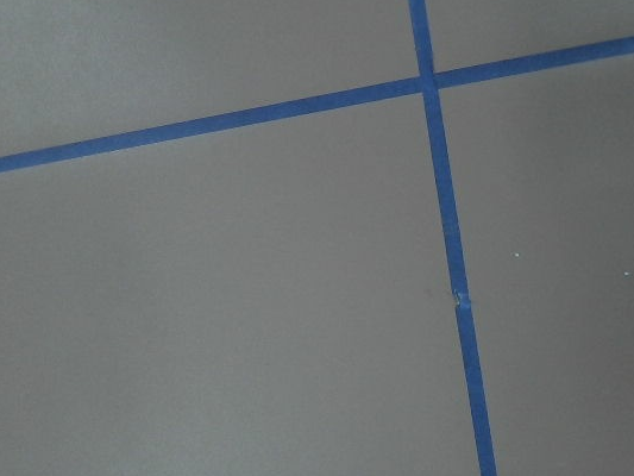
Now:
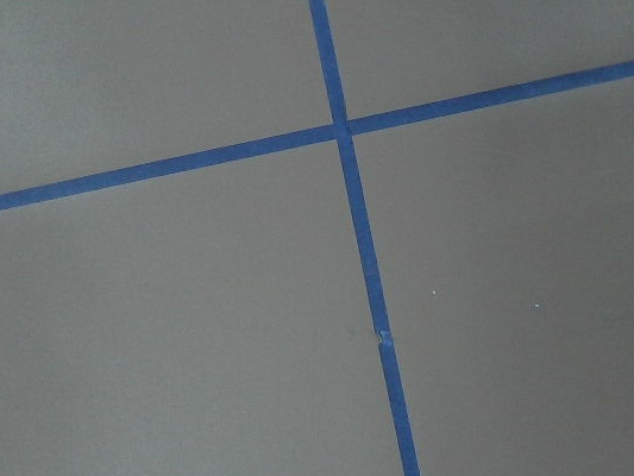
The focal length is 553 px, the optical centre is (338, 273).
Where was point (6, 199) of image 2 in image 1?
[90, 145]
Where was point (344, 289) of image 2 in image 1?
[422, 248]
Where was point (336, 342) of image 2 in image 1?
[411, 302]
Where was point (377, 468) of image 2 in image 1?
[448, 434]
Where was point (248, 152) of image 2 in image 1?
[330, 104]
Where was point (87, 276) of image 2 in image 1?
[165, 225]
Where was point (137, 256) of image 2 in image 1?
[215, 206]
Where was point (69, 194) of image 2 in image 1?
[151, 142]
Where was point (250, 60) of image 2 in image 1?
[337, 9]
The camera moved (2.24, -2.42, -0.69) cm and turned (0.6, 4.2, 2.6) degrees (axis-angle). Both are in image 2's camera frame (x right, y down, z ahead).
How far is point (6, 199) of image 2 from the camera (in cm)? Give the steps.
In image 1: (90, 145)
Lens distortion: small
Corrected for the turn = (90, 145) rotated by (-0.6, -4.2, -2.6) degrees = (35, 159)
Disparity in y = 159 - 199 = -40 px
Pixels from centre = 159 - 273 = -114 px
Depth = (focal length * move down - pixels from centre * move ahead) / disparity = (553 * (-2.42) - (-114) * (-0.69)) / (-40) = (-1338.26 - 78.66) / (-40) = -1416.92 / (-40) = 35.4 cm
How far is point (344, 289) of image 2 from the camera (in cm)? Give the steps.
In image 1: (422, 248)
Lens distortion: small
Corrected for the turn = (422, 248) rotated by (-0.6, -4.2, -2.6) degrees = (380, 251)
Disparity in y = 251 - 289 = -38 px
Pixels from centre = 251 - 273 = -22 px
Depth = (focal length * move down - pixels from centre * move ahead) / disparity = (553 * (-2.42) - (-22) * (-0.69)) / (-38) = (-1338.26 - 15.18) / (-38) = -1353.44 / (-38) = 35.6 cm
